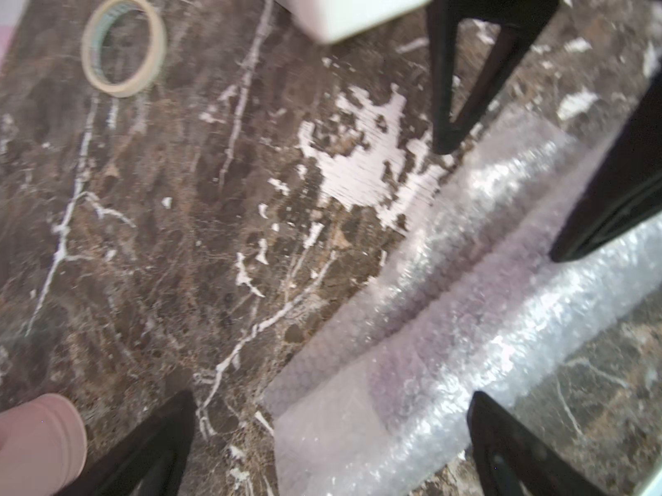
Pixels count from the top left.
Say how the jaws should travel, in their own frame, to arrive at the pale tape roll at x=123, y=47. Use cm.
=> 21.1 to the left, 13.1 up, 27.8 forward
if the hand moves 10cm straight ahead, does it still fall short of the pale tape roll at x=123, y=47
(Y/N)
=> Y
